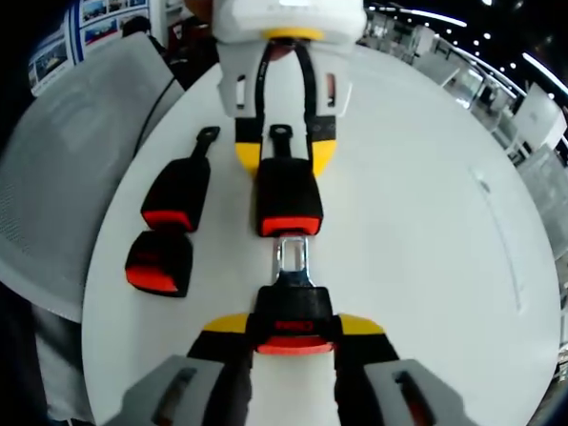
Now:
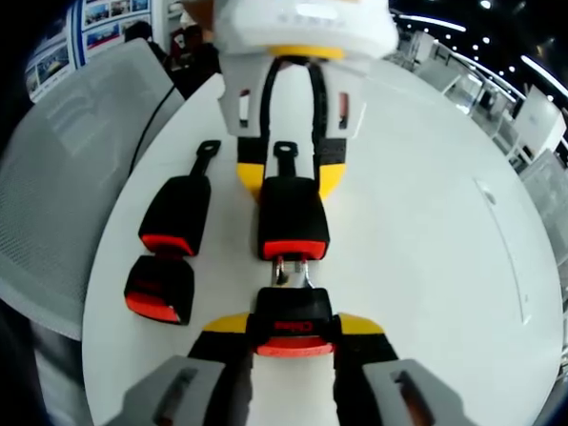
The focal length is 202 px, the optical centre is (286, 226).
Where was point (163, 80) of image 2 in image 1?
[163, 72]
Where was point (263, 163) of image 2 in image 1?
[259, 143]
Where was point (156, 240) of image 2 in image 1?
[157, 216]
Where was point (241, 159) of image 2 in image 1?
[238, 139]
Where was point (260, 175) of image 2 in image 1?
[257, 155]
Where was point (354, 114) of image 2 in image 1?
[341, 94]
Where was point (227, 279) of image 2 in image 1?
[224, 253]
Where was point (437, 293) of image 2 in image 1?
[432, 272]
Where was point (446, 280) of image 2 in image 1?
[441, 260]
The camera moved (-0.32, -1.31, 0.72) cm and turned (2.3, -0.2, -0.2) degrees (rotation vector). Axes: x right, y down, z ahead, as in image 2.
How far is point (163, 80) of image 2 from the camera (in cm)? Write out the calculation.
In image 1: (163, 72)
Lens distortion: too large to triangulate
Depth ≈ 26.0 cm
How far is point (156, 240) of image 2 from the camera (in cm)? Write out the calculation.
In image 1: (157, 216)
Lens distortion: too large to triangulate
Depth ≈ 12.9 cm
